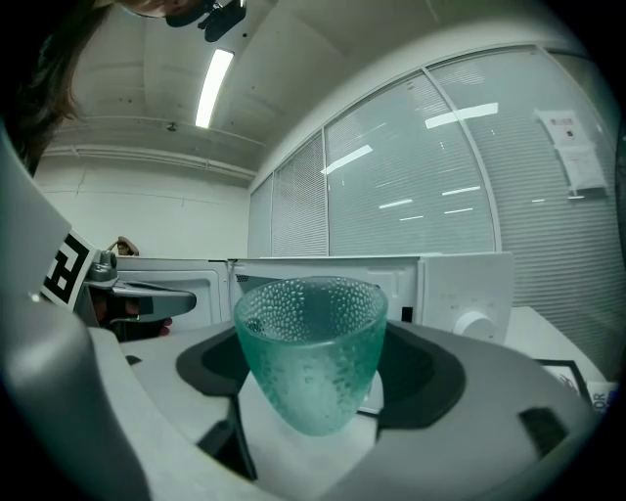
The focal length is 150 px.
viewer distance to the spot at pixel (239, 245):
110.8 inches
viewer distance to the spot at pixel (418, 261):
5.4 inches
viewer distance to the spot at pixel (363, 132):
37.7 inches
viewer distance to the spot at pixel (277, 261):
9.2 inches
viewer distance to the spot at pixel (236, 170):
98.5 inches
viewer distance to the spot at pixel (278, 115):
81.8 inches
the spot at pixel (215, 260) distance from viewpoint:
10.4 inches
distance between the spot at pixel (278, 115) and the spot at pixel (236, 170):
51.0 inches
